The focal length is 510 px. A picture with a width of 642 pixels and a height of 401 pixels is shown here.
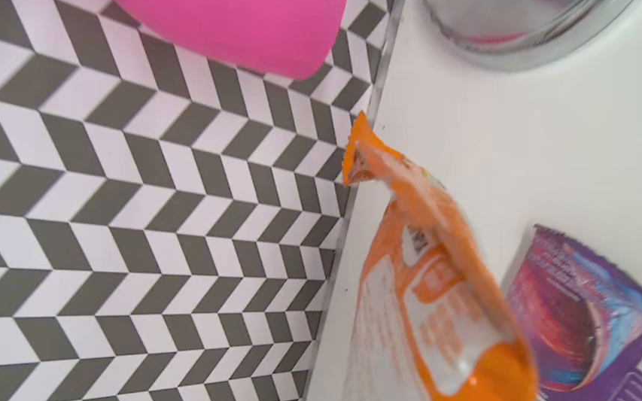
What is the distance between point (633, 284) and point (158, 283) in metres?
0.261

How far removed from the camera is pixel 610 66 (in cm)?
25.8

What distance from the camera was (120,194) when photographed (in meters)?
0.285

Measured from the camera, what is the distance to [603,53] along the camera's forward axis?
0.856ft

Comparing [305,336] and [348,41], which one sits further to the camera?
[305,336]

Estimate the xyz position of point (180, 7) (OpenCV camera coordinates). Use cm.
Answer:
(-5.2, -6.7, 20.1)

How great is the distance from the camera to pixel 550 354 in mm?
251

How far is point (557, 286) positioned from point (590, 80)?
102mm

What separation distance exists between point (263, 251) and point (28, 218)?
0.477 ft

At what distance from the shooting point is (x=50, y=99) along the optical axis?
25.3 cm

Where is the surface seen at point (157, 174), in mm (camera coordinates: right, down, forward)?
(-92, -12, 294)

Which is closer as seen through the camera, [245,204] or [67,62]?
[67,62]

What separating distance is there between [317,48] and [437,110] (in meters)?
0.130

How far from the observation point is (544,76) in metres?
0.282

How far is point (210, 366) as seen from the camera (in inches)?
13.92

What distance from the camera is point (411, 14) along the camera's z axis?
0.361 meters

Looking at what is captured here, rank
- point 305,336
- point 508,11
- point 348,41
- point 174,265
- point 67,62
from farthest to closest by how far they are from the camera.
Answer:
point 305,336 → point 348,41 → point 174,265 → point 508,11 → point 67,62

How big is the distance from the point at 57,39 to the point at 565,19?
245 mm

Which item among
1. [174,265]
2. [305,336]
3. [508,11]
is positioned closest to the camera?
[508,11]

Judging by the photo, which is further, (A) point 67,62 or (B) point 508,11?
(B) point 508,11

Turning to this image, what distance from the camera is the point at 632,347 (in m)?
0.227

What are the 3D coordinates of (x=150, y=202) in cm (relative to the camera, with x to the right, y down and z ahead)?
(-9.7, 0.3, 29.6)

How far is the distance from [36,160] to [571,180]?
0.894ft
